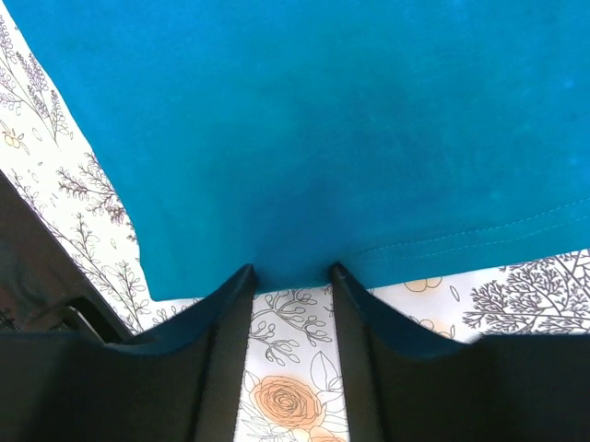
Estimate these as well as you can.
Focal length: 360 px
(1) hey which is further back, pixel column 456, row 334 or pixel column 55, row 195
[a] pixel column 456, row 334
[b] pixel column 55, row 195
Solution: [b] pixel column 55, row 195
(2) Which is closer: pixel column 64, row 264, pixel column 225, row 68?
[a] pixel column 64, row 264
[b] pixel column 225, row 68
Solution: [b] pixel column 225, row 68
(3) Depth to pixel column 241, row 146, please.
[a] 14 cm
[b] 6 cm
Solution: [a] 14 cm
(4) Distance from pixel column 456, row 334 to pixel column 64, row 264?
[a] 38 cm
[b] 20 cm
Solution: [b] 20 cm
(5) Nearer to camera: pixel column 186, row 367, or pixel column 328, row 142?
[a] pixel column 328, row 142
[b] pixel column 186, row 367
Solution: [b] pixel column 186, row 367
